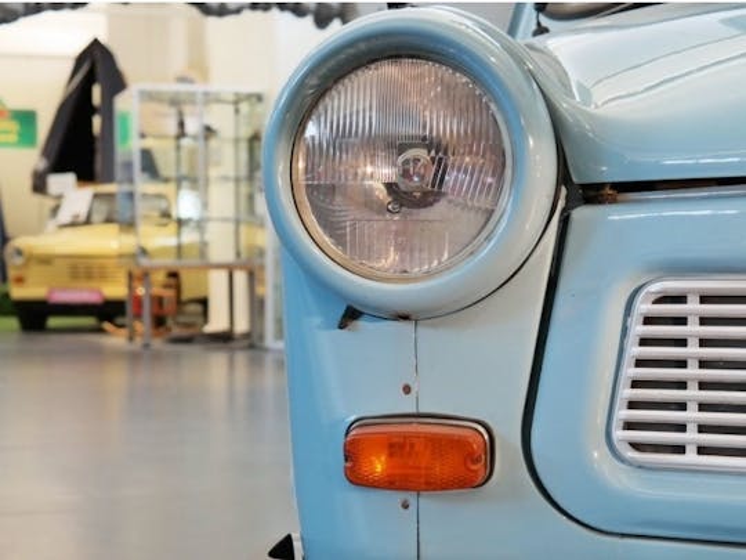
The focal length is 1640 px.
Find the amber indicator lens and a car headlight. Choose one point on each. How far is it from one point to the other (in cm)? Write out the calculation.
Amber indicator lens: at (416, 455), depth ~ 126.5 cm
Car headlight: at (412, 163), depth ~ 127.3 cm
Offset in the image plane ~ 22.6 cm
Depth offset = 127.3 - 126.5 = 0.8 cm
Total distance = sqrt(offset in the image plane**2 + depth offset**2) = sqrt(22.6**2 + 0.8**2) = 22.6 cm
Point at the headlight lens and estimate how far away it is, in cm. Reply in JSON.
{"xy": [402, 169], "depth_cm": 127.6}
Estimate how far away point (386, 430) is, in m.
1.274
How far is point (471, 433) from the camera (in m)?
1.258
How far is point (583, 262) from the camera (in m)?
1.257
